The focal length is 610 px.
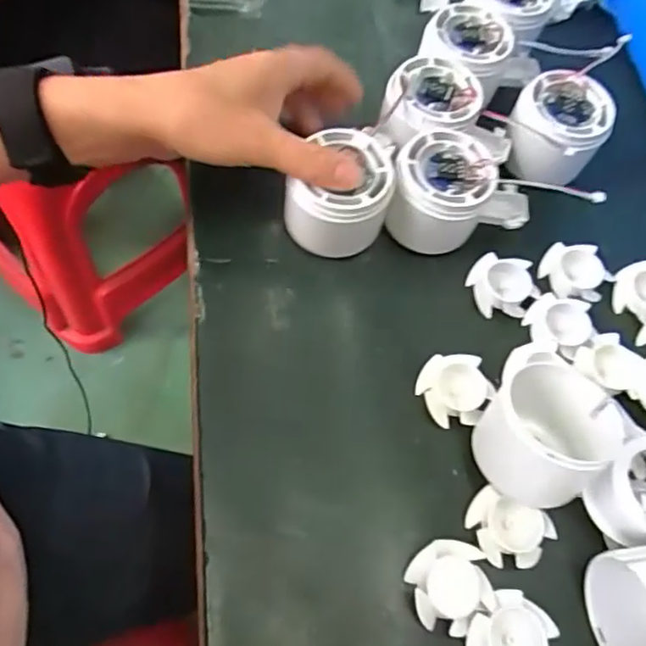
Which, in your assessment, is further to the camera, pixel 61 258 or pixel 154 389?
pixel 154 389

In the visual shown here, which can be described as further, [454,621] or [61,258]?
[61,258]

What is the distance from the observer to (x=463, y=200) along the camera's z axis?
338mm

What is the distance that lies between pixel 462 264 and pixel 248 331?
13.8 cm

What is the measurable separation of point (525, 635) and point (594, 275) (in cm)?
21.5

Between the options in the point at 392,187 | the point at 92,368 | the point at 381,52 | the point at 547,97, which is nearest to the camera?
the point at 392,187

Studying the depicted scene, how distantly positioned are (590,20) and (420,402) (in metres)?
0.360

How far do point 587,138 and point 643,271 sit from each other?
0.089 meters

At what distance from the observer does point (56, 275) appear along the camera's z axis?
94.9 centimetres

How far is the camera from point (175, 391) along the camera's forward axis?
42.90 inches

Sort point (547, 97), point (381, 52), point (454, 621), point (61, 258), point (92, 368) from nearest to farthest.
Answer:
point (454, 621) → point (547, 97) → point (381, 52) → point (61, 258) → point (92, 368)

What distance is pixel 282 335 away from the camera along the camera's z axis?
0.346 metres

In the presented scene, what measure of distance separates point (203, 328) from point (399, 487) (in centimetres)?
13.9

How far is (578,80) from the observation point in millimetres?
390

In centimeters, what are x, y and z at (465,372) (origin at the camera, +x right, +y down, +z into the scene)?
(7.9, 2.7, 33.9)

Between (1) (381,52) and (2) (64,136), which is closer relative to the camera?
(2) (64,136)

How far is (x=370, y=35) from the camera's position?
1.436 feet

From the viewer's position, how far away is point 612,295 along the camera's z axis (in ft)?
1.245

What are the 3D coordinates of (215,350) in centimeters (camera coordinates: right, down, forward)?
(-6.1, 1.6, 34.8)

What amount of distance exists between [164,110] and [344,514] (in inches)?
8.73

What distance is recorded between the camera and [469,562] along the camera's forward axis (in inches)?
11.61

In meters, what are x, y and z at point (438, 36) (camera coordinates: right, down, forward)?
(0.074, -0.182, 0.389)

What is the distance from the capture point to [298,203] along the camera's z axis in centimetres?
32.8
